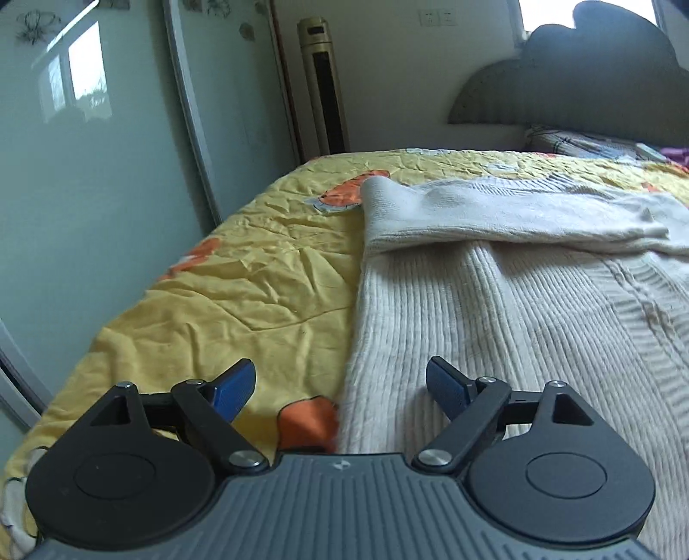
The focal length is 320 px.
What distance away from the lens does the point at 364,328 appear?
191 millimetres

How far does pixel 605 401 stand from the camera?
118mm

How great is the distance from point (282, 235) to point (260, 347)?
180 mm

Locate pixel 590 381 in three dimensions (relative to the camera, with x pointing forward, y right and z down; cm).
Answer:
(13.2, 13.7, 5.3)

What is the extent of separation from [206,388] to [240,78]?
1.213 metres

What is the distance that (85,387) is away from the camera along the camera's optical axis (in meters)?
0.182

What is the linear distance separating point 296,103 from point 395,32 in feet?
1.958

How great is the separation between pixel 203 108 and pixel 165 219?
1.194 ft

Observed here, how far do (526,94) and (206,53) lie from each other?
135.3 centimetres

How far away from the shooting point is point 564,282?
8.13 inches

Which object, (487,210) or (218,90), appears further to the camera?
(218,90)

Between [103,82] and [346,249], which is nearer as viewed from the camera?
[346,249]

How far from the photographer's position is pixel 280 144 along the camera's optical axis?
1.327 meters

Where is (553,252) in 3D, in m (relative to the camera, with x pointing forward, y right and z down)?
(0.246, 0.193, -0.030)

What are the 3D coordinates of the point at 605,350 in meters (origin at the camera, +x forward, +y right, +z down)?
(0.145, 0.163, 0.039)

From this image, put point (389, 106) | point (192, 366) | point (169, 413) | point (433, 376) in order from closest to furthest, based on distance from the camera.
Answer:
point (169, 413) → point (433, 376) → point (192, 366) → point (389, 106)

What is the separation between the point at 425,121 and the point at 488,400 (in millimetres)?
1511

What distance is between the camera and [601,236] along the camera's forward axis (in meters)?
0.228

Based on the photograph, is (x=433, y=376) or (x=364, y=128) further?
(x=364, y=128)

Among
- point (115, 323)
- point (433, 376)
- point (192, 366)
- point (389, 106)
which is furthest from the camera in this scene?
point (389, 106)

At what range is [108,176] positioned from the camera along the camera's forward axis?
1.745 feet

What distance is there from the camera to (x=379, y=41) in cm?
115.2

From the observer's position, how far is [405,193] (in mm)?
351
